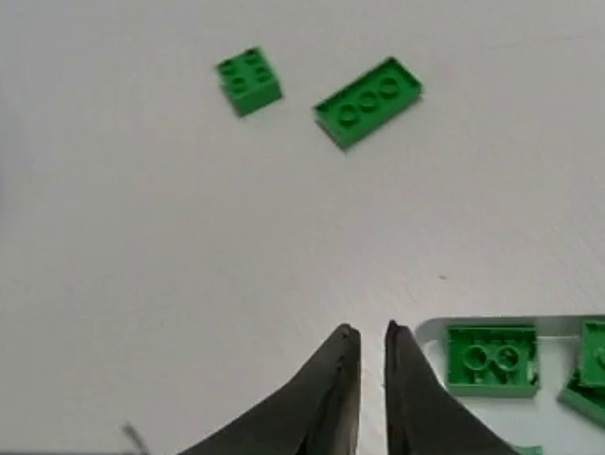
1. Point <46, 220> to point <398, 156>, how far? I need it in inches.
8.7 inches
2. Compute the depth of point <124, 140> in camera coordinates. I need it in inches.
18.5 inches
3. Which sits closer to the camera, point <142, 174> or point <428, 264>, in this frame?
Point <428, 264>
4. Distance of point <46, 220> from the lens? I need it in inches.
17.8 inches
5. If I drew a straight line from point <428, 264> to point <98, 385>, how long would it be? I need it in inches.
7.7 inches
6. Between point <142, 174> and point <124, 140>, how far is it? I need it in inches.
1.2 inches
